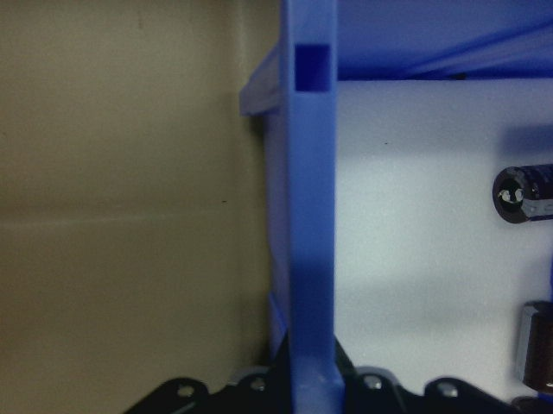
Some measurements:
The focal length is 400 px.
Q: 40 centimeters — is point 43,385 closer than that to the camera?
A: yes
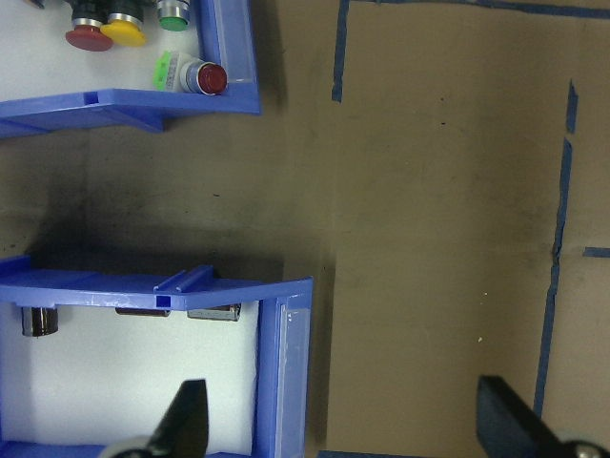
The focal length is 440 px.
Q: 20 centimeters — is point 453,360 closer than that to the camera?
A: no
